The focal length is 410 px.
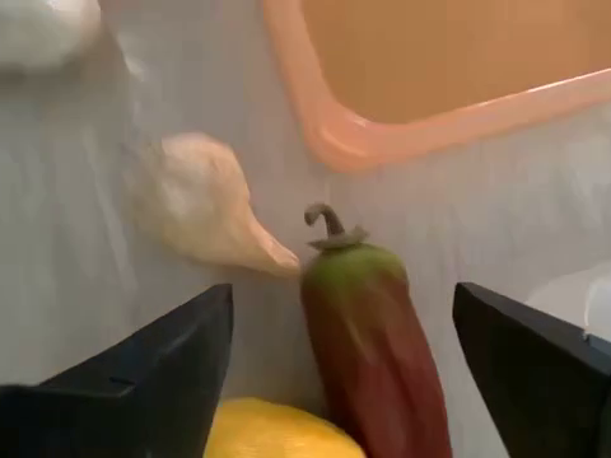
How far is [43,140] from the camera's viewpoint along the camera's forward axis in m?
0.165

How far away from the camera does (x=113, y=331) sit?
158 mm

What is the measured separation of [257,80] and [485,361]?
0.474ft

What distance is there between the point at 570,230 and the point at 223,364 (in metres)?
0.173

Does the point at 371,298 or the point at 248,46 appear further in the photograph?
the point at 248,46

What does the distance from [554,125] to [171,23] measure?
18.4 cm

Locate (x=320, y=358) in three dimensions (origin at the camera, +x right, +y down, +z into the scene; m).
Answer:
(0.006, 0.050, 0.158)

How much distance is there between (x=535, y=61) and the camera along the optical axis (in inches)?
7.89

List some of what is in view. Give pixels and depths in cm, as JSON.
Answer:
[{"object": "garlic bulb", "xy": [200, 205], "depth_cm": 13.5}, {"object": "red chili", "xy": [371, 332], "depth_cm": 14.4}]

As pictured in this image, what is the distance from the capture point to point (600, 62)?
0.673ft

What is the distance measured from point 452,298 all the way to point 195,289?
0.108 m

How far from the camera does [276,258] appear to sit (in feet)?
0.528

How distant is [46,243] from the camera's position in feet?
0.524

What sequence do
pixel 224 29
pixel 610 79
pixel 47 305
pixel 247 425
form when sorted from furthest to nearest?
pixel 610 79 > pixel 224 29 > pixel 47 305 > pixel 247 425

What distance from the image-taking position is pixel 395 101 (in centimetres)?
18.8

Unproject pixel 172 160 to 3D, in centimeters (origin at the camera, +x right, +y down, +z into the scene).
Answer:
(-4.3, -2.2, 13.3)

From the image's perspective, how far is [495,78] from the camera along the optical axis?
0.196 meters
